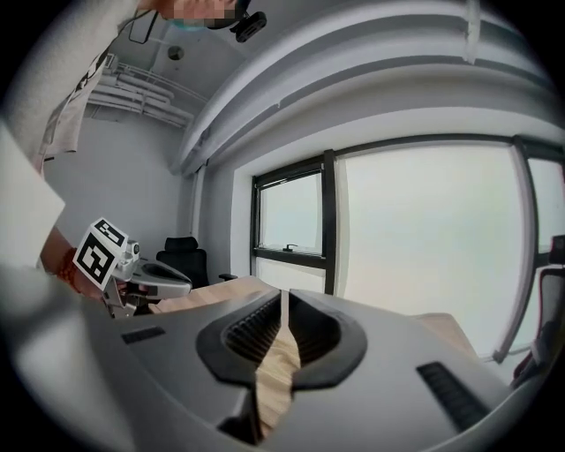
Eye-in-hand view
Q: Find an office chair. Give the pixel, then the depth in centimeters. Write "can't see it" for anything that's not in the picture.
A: 182,258, 114 cm
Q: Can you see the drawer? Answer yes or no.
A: No.
